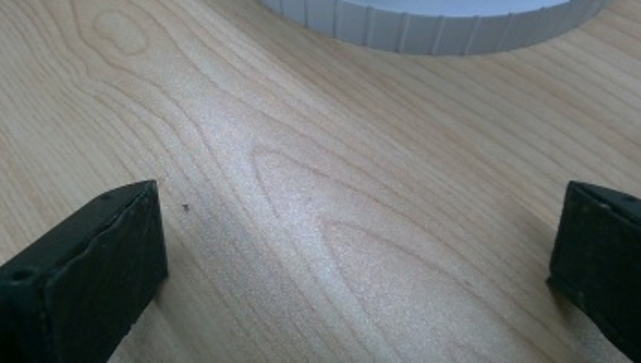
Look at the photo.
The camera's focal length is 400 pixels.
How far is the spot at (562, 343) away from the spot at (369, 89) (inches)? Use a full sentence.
The vector from the spot at (562, 343) to the spot at (369, 89) has a length of 3.2 inches.
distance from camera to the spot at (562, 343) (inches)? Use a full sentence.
From where the picture was taken, the spot at (562, 343) is about 3.5 inches away.
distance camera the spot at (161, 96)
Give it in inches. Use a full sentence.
The camera is separated from the spot at (161, 96) by 4.7 inches.
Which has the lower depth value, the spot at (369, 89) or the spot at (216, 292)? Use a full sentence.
Looking at the spot at (369, 89) and the spot at (216, 292), the camera sits closer to the spot at (216, 292).
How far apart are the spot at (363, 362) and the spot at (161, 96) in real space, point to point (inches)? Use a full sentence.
The estimated distance from the spot at (161, 96) to the spot at (363, 362) is 3.6 inches.
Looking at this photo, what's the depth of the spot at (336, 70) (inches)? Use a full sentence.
The estimated depth of the spot at (336, 70) from the camera is 4.8 inches.
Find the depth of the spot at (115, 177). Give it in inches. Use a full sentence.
The spot at (115, 177) has a depth from the camera of 4.2 inches.
